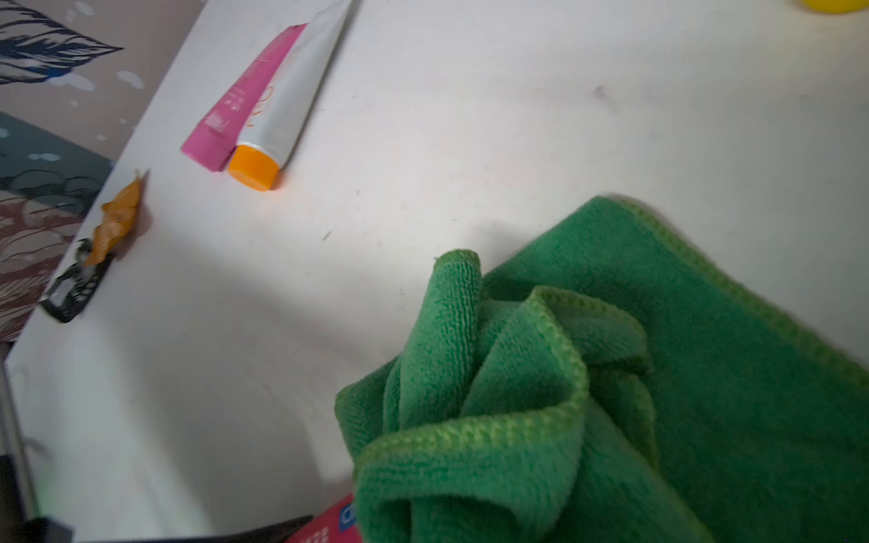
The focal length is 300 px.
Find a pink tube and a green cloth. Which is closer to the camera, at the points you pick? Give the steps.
Pink tube: pixel (209, 145), depth ≈ 24.7 cm
Green cloth: pixel (674, 442), depth ≈ 7.8 cm
Comparison: 7.8 < 24.7
Closer to the camera: green cloth
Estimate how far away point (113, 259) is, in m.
0.331
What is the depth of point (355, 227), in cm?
15.8
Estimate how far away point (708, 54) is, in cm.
9.8
